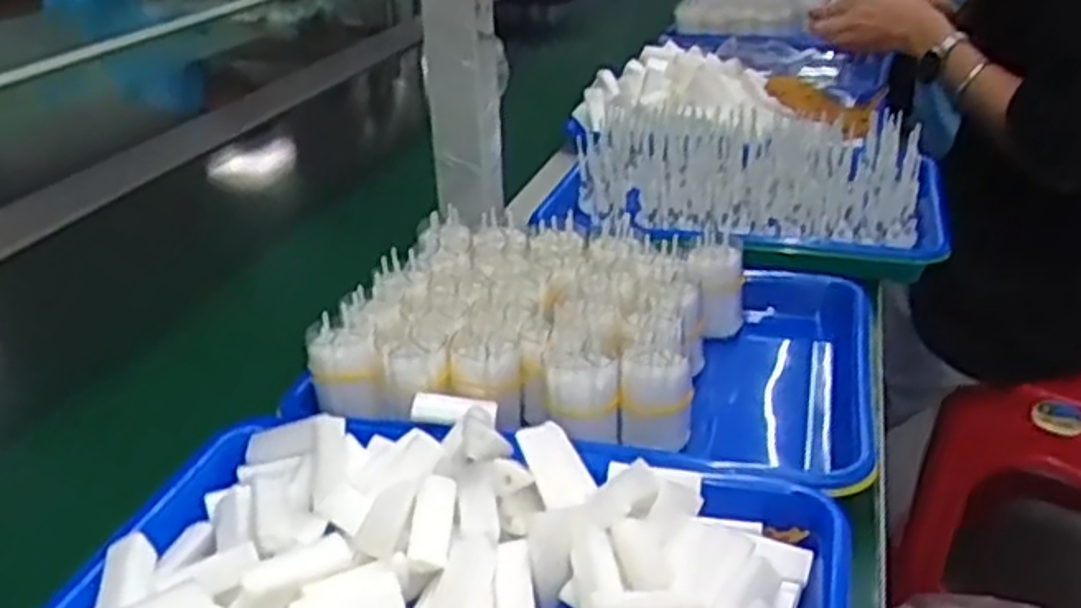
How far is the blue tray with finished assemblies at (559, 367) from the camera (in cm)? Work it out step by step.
Opposite edges: (307, 333), (875, 423)
True span ≈ 36.7 cm
Span in pixels = √((875 - 307)² + (423 - 333)²) = 575 px
Focal length ≈ 990 px
Depth = focal length · true span / span in pixels = 990 · 36.7 / 575 = 63.2 cm
